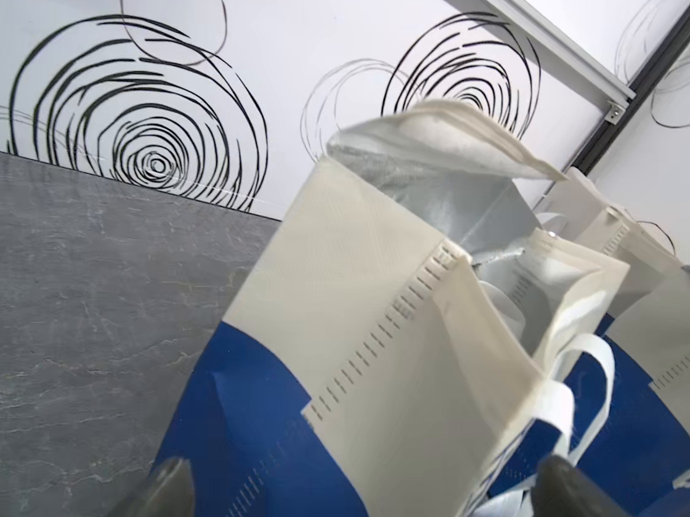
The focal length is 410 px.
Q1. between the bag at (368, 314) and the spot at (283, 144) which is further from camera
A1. spot at (283, 144)

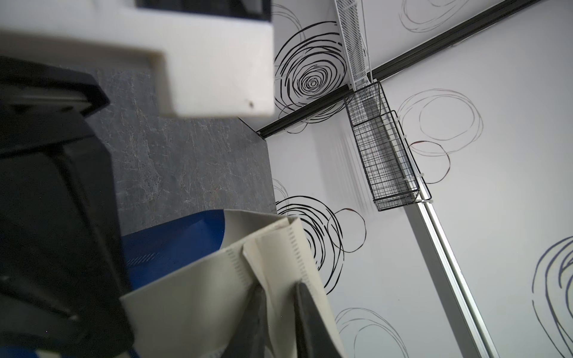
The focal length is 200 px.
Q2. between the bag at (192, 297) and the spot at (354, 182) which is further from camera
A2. spot at (354, 182)

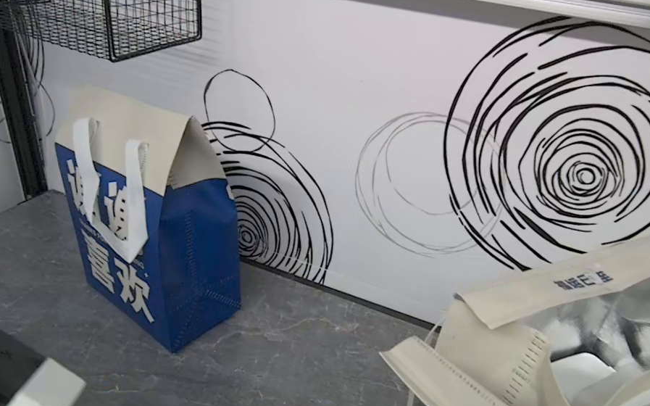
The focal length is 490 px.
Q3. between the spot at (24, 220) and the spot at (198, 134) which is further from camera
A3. spot at (24, 220)

